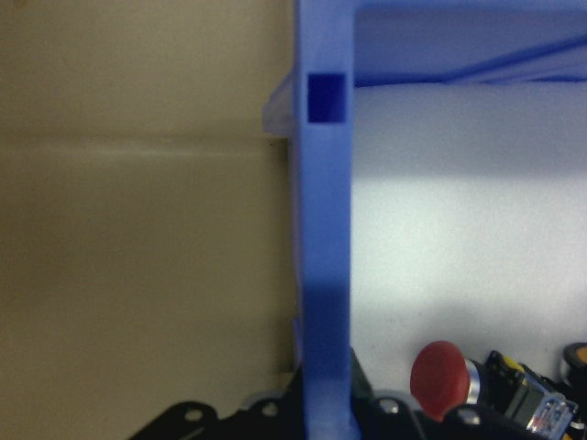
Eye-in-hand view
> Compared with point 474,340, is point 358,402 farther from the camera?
no
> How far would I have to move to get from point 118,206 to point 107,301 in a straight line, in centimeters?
about 5.9 cm
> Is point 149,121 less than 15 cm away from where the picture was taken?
no
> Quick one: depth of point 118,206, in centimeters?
about 25.2 cm
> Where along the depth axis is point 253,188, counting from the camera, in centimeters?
about 26.1 cm
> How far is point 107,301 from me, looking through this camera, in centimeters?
about 26.0 cm
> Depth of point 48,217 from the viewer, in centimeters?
about 24.8 cm
